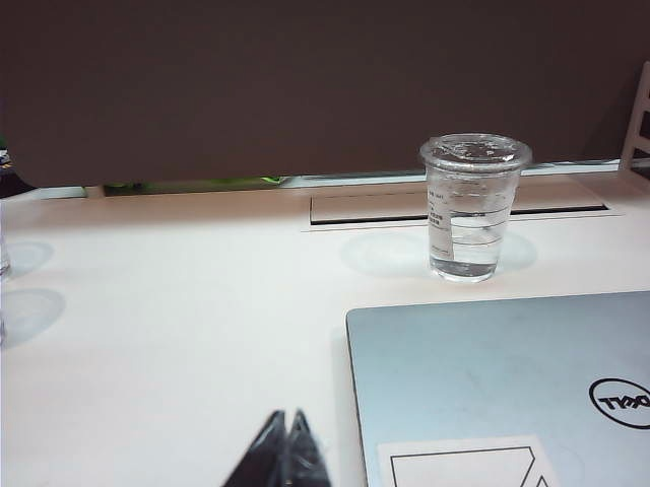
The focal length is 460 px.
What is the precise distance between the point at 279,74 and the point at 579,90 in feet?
1.315

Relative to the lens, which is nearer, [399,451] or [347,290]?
[399,451]

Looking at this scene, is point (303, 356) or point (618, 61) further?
point (618, 61)

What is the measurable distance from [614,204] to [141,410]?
581mm

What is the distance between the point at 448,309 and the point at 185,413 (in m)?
0.208

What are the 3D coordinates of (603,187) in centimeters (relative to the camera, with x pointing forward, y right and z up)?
(64.1, 37.4, 8.0)

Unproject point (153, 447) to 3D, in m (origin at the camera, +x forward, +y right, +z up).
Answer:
(0.285, -0.111, -0.125)

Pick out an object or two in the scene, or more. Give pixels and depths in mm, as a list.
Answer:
- coffee cup (474, 209): 398 mm

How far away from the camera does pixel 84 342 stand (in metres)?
0.379

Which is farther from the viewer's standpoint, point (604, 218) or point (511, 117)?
point (511, 117)

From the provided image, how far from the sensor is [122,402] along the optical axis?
0.319 metres

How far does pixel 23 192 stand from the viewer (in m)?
0.710

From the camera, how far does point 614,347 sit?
32.1 centimetres

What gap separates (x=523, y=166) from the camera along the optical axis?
0.383m

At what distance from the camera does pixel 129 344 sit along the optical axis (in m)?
0.376

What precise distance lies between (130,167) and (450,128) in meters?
0.456

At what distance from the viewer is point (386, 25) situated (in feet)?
1.888

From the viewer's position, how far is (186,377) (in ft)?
1.108
